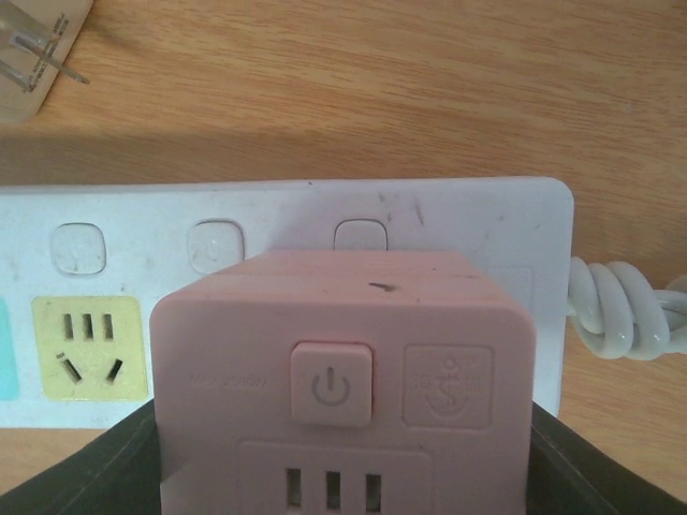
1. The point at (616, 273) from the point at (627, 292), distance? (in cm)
0.7 cm
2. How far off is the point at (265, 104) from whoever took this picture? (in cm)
13.5 cm
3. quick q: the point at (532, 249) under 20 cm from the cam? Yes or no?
yes
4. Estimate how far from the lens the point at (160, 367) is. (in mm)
69 mm
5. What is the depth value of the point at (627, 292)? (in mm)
139 mm
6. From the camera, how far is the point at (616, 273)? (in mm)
139 mm
